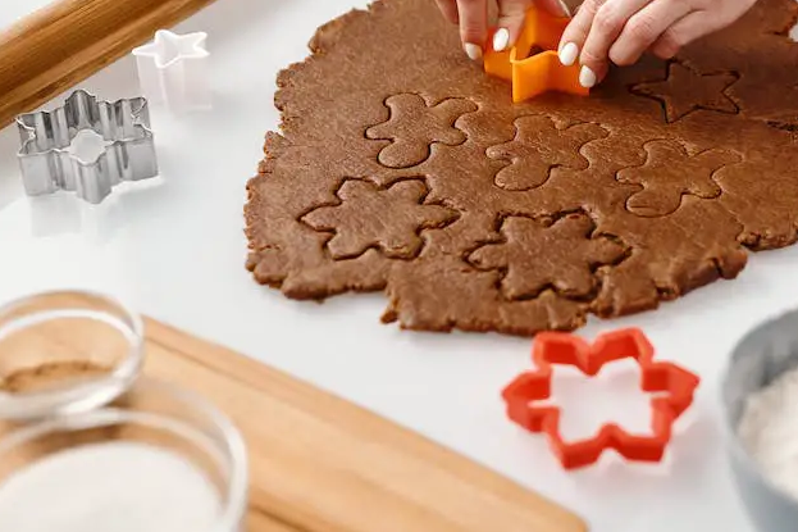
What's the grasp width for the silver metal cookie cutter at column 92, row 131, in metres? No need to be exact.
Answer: My estimate is 0.08 metres.
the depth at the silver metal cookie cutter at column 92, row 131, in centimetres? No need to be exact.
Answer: Roughly 114 centimetres.
